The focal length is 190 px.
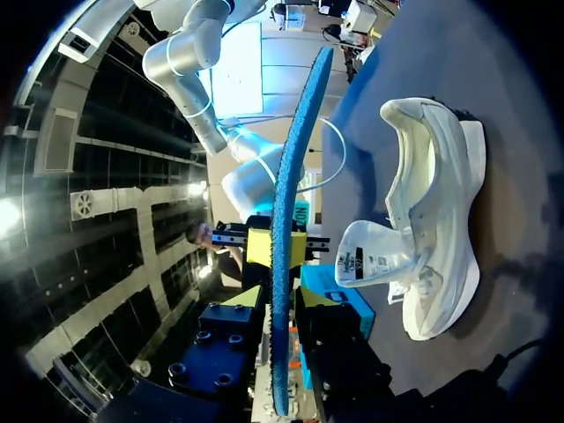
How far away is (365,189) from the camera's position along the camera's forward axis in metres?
0.455

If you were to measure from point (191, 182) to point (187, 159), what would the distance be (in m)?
0.858

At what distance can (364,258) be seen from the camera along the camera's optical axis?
16.7 centimetres

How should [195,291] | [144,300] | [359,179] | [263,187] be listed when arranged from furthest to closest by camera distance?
[195,291]
[144,300]
[359,179]
[263,187]

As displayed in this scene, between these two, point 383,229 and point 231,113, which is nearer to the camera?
point 383,229

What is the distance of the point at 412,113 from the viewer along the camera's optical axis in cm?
11.8

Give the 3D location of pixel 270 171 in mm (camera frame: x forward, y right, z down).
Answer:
(366, -19, -89)

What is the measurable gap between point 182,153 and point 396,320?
6293 mm

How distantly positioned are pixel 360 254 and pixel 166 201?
18.392ft

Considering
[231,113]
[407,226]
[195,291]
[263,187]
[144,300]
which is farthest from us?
[195,291]

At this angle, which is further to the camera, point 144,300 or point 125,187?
point 144,300

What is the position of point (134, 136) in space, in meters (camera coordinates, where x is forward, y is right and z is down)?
(3.045, -3.408, -1.860)

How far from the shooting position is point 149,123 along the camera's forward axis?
345.3 centimetres

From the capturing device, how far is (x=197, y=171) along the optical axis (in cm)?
605.7

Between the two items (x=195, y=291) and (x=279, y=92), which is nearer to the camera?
(x=279, y=92)

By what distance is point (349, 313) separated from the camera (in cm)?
7.6

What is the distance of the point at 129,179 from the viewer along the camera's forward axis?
3163mm

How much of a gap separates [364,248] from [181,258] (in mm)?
6239

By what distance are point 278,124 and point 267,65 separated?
3.046ft

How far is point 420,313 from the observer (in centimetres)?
14.2

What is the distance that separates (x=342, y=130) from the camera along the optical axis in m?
0.609

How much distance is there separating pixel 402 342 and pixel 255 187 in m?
0.419

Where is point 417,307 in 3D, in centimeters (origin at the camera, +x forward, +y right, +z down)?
(14.8, 15.3, 10.2)
